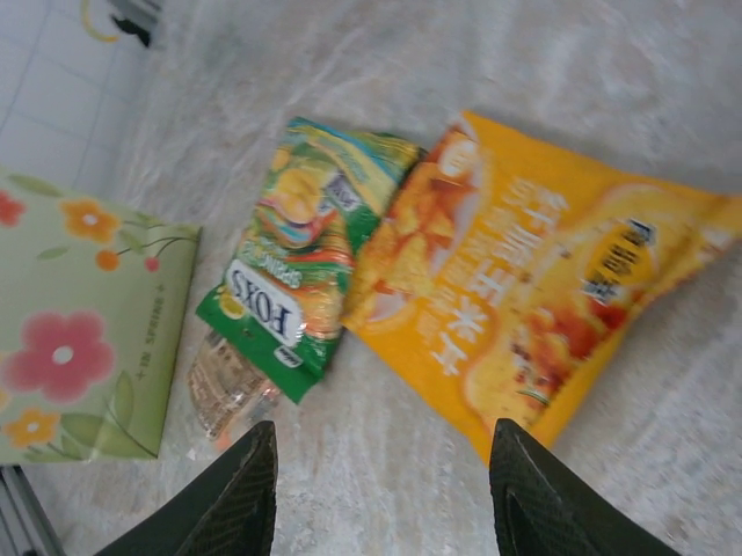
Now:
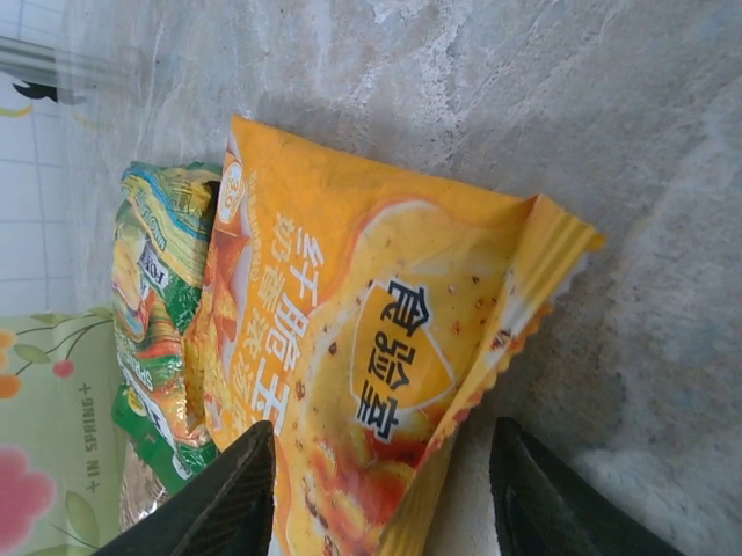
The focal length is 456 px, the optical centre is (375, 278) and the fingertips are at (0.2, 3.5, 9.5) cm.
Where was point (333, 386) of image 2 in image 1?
[562, 275]
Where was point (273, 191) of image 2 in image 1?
[512, 164]
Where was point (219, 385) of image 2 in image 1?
[416, 279]
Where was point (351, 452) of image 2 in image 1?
[572, 310]
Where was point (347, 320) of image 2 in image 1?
[584, 239]
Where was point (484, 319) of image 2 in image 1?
[683, 247]
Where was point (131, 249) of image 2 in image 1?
[315, 178]
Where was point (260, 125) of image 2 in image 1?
[498, 123]
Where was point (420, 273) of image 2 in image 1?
[653, 219]
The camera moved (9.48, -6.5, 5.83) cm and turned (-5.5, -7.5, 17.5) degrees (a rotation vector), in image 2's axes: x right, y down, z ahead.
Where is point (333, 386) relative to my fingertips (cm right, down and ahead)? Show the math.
Same point in image 1: (562, 275)
Lens distortion: small
With the camera's turn undone = (562, 275) rotated by (5.5, 7.5, -17.5) degrees = (620, 160)
Disparity in x = 620 - 333 = 287 px
Pixels from centre = 620 - 375 = 245 px
Depth = (focal length * move right - pixels from centre * move ahead) / disparity = (456 * 9.48 - 245 * 5.83) / 287 = (4322.88 - 1428.35) / 287 = 2894.53 / 287 = 10.1 cm
Right of the camera = (x - centre x) * depth / focal length = (333 - 375) * 10.1 / 456 = -0.9 cm
Down from the camera = (y - centre y) * depth / focal length = (386 - 278) * 10.1 / 456 = 2.4 cm
From the fingertips = (right, down, depth) - fingertips = (-0.9, 2.4, 10.1) - (0.2, 3.5, 9.5) = (-1.1, -1.1, 0.6) cm
Between the fingers? maybe
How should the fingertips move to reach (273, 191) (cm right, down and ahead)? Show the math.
Same point in image 1: (512, 164)
Lens distortion: small
With the camera's turn undone = (512, 164) rotated by (5.5, 7.5, -17.5) degrees = (533, 62)
Disparity in x = 533 - 273 = 260 px
Pixels from centre = 533 - 375 = 158 px
Depth = (focal length * move right - pixels from centre * move ahead) / disparity = (456 * 9.48 - 158 * 5.83) / 260 = (4322.88 - 921.14) / 260 = 3401.74 / 260 = 13.1 cm
Right of the camera = (x - centre x) * depth / focal length = (273 - 375) * 13.1 / 456 = -2.9 cm
Down from the camera = (y - centre y) * depth / focal length = (191 - 278) * 13.1 / 456 = -2.5 cm
From the fingertips = (right, down, depth) - fingertips = (-2.9, -2.5, 13.1) - (0.2, 3.5, 9.5) = (-3.1, -6.0, 3.6) cm
Between the fingers? no
